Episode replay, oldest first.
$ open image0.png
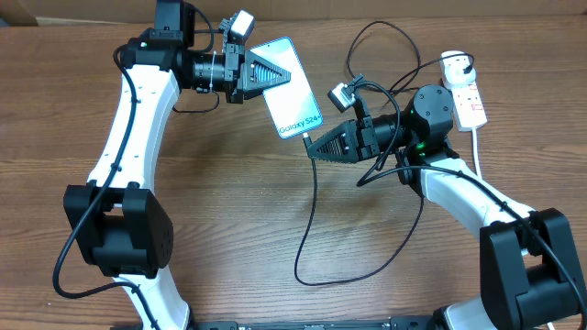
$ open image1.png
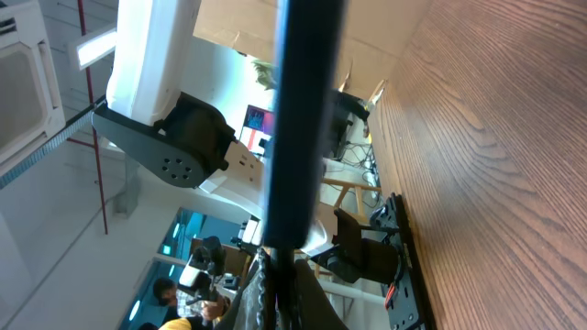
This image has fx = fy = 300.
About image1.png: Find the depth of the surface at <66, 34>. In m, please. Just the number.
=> 3.01
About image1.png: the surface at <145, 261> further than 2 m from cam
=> Yep.
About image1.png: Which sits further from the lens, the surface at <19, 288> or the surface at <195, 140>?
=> surface at <19, 288>
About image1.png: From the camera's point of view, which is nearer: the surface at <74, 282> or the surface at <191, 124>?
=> surface at <191, 124>
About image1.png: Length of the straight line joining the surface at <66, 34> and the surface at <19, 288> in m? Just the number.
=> 2.69
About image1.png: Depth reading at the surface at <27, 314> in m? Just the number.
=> 3.35
